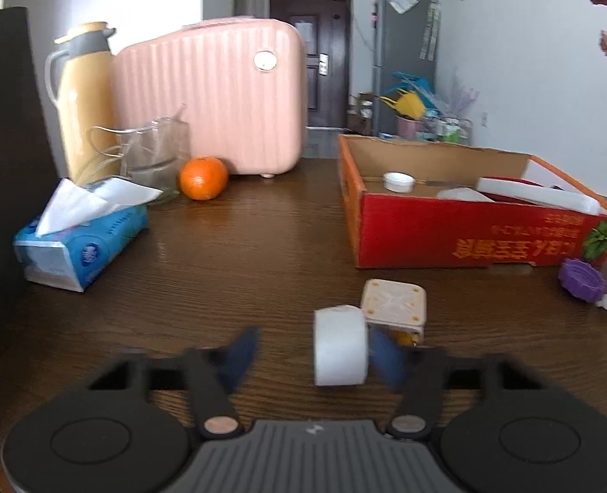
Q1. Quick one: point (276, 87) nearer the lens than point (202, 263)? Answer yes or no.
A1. no

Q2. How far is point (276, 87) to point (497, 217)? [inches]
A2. Roughly 12.4 inches in a straight line.

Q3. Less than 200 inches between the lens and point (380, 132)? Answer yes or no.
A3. yes

